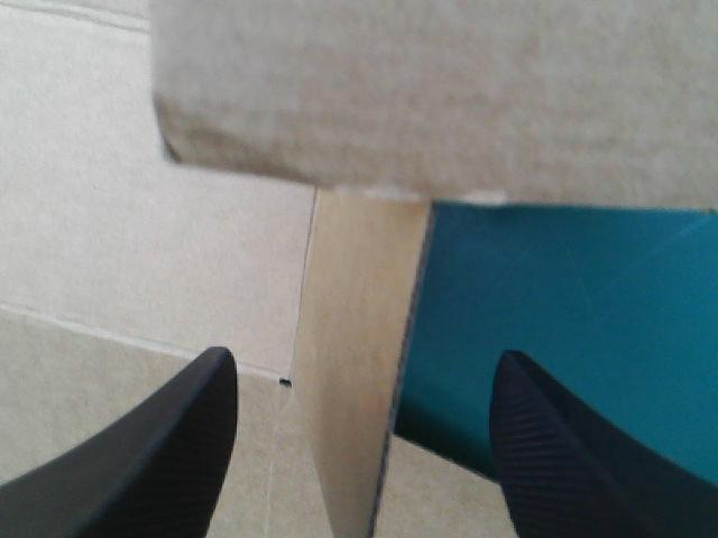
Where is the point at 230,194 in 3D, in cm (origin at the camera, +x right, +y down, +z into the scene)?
(-4.0, -1.5, 17.7)

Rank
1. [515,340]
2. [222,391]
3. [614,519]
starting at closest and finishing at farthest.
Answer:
[614,519]
[222,391]
[515,340]

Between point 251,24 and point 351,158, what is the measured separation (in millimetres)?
22

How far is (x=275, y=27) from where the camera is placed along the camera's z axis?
0.07 meters

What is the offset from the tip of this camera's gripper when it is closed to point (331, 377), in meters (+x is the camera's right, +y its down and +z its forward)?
(-0.008, 0.001, 0.014)

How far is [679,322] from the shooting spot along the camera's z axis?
17.4 centimetres

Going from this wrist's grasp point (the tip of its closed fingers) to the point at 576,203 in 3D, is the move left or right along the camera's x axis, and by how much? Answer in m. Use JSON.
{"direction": "right", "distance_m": 0.034}

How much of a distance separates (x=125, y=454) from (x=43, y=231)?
143 millimetres

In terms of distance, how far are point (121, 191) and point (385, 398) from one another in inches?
5.00

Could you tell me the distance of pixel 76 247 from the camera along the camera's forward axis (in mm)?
193

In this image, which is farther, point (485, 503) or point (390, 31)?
point (485, 503)

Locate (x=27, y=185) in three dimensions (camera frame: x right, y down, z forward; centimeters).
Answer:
(-11.1, -1.9, 18.9)

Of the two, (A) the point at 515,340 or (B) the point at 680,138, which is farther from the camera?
(A) the point at 515,340

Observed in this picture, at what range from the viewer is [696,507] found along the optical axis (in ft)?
0.22

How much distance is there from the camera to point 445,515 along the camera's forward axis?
213 mm

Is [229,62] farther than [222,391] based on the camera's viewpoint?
No

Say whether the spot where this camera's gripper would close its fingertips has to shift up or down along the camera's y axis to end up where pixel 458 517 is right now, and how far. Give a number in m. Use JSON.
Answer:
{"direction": "down", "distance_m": 0.072}

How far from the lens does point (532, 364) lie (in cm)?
11.1

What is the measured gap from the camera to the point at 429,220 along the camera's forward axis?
0.09 metres

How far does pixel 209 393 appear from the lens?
0.10m

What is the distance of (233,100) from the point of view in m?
0.07

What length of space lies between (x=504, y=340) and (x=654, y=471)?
0.369 feet

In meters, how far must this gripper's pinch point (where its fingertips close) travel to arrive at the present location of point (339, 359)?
0.01

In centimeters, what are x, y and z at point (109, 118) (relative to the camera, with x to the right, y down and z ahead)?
(-7.8, -3.9, 17.6)

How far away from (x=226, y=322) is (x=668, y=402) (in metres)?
0.15

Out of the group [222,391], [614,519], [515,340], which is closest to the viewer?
[614,519]

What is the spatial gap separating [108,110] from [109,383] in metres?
0.11
